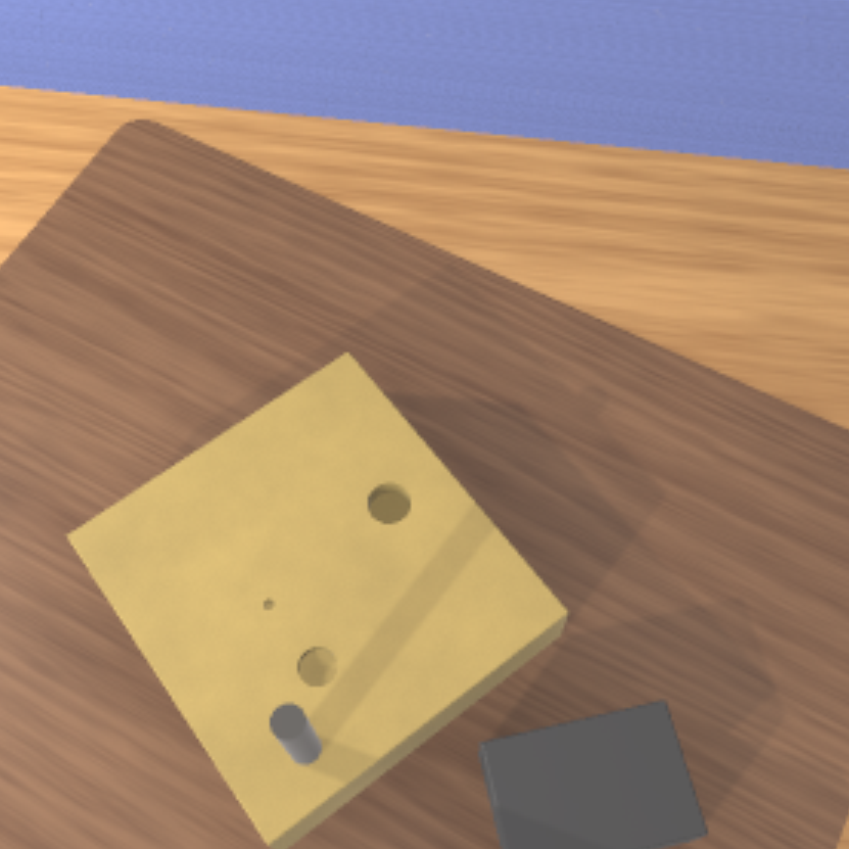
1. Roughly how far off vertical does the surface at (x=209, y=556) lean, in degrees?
90°.
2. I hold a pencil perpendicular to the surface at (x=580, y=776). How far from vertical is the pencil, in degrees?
0°.
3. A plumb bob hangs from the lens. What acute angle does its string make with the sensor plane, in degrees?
64°.
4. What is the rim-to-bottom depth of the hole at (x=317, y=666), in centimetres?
0.5 cm.
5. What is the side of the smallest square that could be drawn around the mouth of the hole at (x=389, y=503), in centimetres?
1.8 cm.
